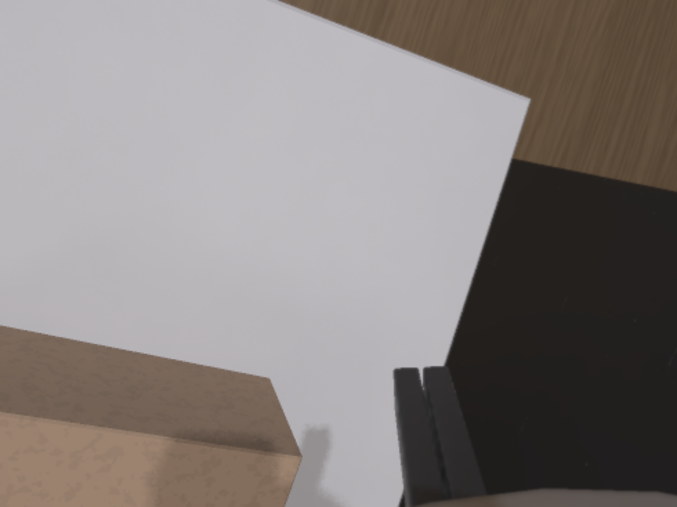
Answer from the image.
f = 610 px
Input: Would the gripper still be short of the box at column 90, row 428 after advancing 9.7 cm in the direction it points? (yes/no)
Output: no
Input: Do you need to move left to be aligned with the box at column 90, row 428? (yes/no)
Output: yes
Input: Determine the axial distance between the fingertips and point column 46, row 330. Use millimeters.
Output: roughly 106 mm
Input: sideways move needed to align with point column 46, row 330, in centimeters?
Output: left 13.2 cm
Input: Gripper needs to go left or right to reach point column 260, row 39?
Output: left
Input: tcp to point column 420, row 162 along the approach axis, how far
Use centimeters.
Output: roughly 15.9 cm
